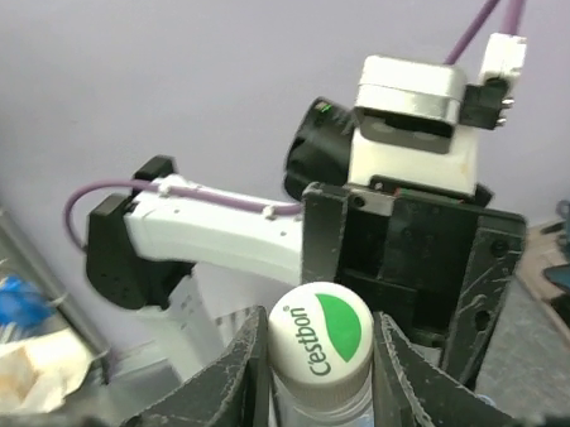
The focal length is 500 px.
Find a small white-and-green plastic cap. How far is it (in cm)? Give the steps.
Pixel: (321, 325)
Edge pixels: (321, 282), (321, 412)
Size in the image = 412 - 282 = 130 px
Real size ~ 3.5 cm
Depth = focal length * real size / size in the image = 500 * 3.5 / 130 = 13.5 cm
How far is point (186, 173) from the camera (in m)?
0.79
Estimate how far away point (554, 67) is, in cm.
83.6
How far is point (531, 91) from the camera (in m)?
0.85
